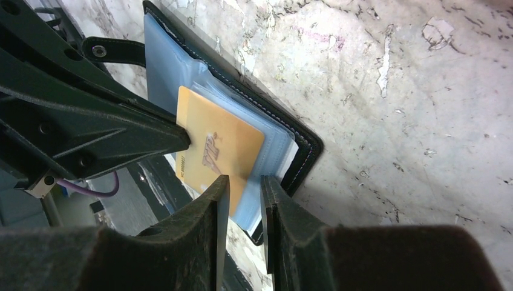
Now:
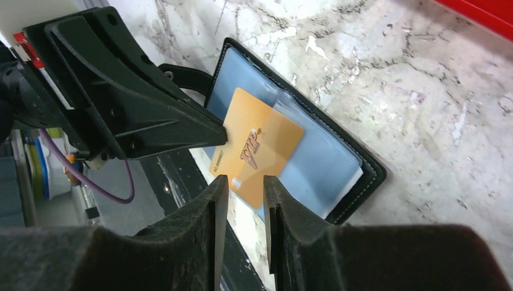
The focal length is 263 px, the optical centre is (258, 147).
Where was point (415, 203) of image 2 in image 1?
[352, 171]
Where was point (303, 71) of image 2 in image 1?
[224, 32]
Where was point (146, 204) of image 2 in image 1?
[133, 194]
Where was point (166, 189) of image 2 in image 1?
[141, 178]
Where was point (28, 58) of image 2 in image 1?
out of view
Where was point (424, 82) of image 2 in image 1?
[341, 22]
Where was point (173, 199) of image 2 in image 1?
[149, 187]
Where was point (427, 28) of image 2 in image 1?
out of view
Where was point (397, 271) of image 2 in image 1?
on the gripper
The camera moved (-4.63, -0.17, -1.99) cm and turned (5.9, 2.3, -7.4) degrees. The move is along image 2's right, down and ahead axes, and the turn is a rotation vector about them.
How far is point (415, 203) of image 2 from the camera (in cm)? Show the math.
In image 1: (352, 171)
Lens distortion: small
Corrected for the turn = (352, 171) rotated by (-5.9, -2.3, 7.4) degrees = (336, 209)
Shift in x = 336 - 415 = -79 px
Pixels from centre = 336 - 258 = 78 px
Depth = (focal length · move right - pixels from centre · move ahead) / shift = (263 · (-4.63) - 78 · (-1.99)) / (-79) = (-1217.69 - (-155.22)) / (-79) = -1062.47 / (-79) = 13.4 cm
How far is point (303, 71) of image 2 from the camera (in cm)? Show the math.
In image 1: (224, 32)
Lens distortion: small
Corrected for the turn = (224, 32) rotated by (-5.9, -2.3, 7.4) degrees = (228, 59)
Shift in x = 228 - 303 = -75 px
Pixels from centre = 228 - 258 = -30 px
Depth = (focal length · move right - pixels from centre · move ahead) / shift = (263 · (-4.63) - (-30) · (-1.99)) / (-75) = (-1217.69 - 59.7) / (-75) = -1277.39 / (-75) = 17.0 cm
